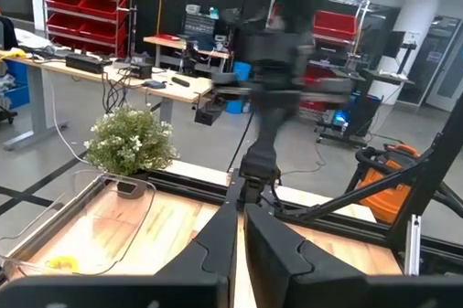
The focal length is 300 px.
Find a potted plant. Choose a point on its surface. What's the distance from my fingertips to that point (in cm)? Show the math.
Where the fingertips would meet: at (241, 218), depth: about 11.0 cm
Potted plant: at (131, 149), depth: about 61.6 cm
Forward = object depth - fingertip depth = 61.6 - 11.0 = 50.6 cm
Right of the fingertips: about -18.2 cm
Down from the fingertips: about -5.6 cm
Straight-line distance = sqrt(forward^2 + right^2 + down^2) = sqrt(50.6^2 + (-18.2)^2 + (-5.6)^2) = 54.1 cm
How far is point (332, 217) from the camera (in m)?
0.765
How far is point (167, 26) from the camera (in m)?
4.513
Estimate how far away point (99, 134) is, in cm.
62.6
